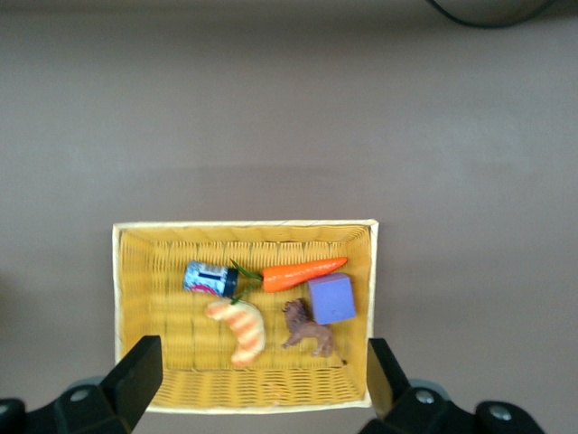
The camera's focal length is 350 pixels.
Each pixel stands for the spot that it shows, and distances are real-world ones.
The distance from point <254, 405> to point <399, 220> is 36.9 cm.
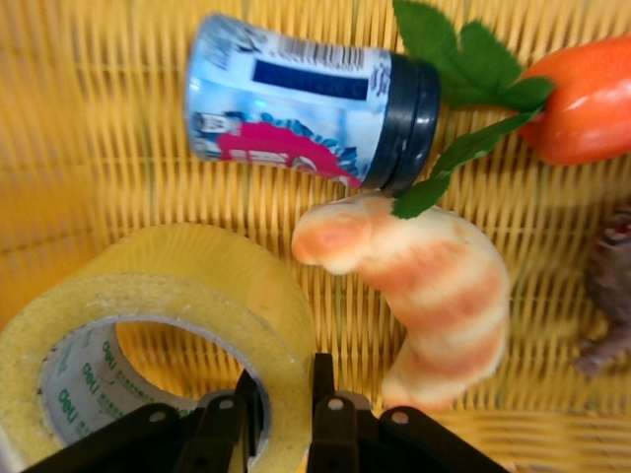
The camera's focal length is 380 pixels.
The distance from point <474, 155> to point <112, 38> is 15.3 cm.
